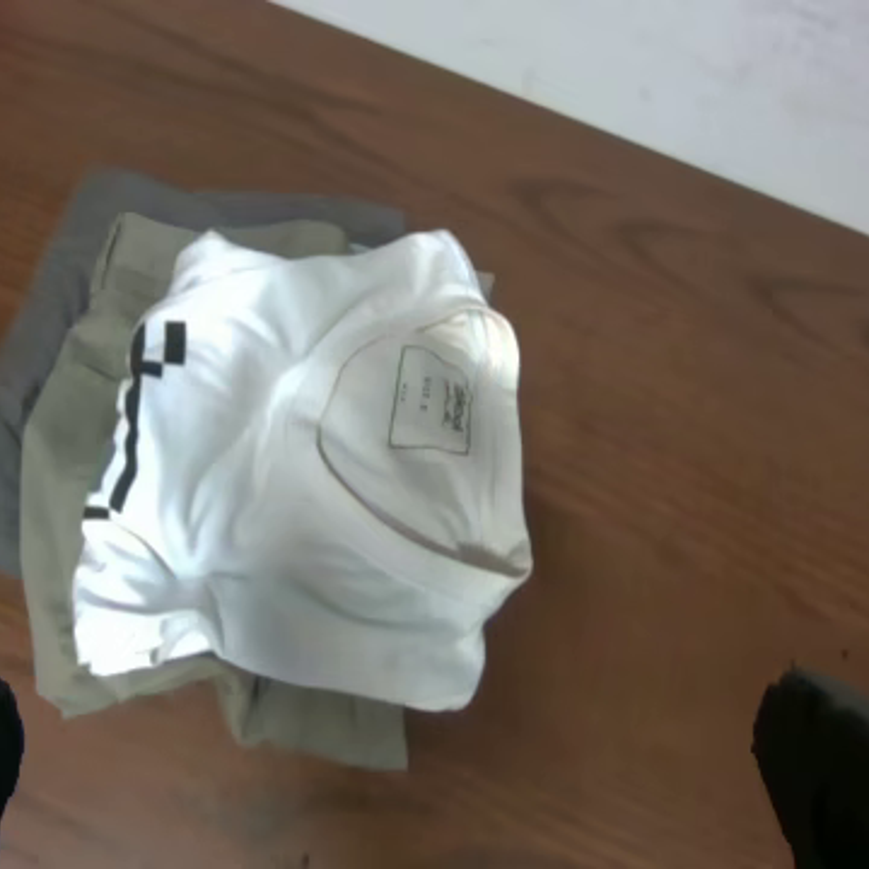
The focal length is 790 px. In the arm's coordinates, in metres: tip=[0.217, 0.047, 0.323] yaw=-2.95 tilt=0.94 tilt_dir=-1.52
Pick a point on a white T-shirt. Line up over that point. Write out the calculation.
White T-shirt: pixel (307, 544)
Spot straight below the gripper: (258, 802)
Error right in the picture ≈ 0.010 m
Error up in the picture ≈ 0.105 m
Picture right, in the arm's axes = (cos(yaw), sin(yaw)) = (cos(-2.95), sin(-2.95)) = (-0.982, -0.190)
Picture up, in the arm's axes = (-sin(yaw), cos(yaw)) = (0.190, -0.982)
Move = error right × picture right + error up × picture up = 0.010 × (-0.982, -0.190) + 0.105 × (0.190, -0.982) = (0.010, -0.105) m
Goal = tip + move = (0.217, 0.047) + (0.010, -0.105) = (0.227, -0.058) m
Length of the move = √(0.010² + (-0.105)²) = 0.105 m
Already lined up (within 0.02 m)? 0.105 ≥ 0.02, so no
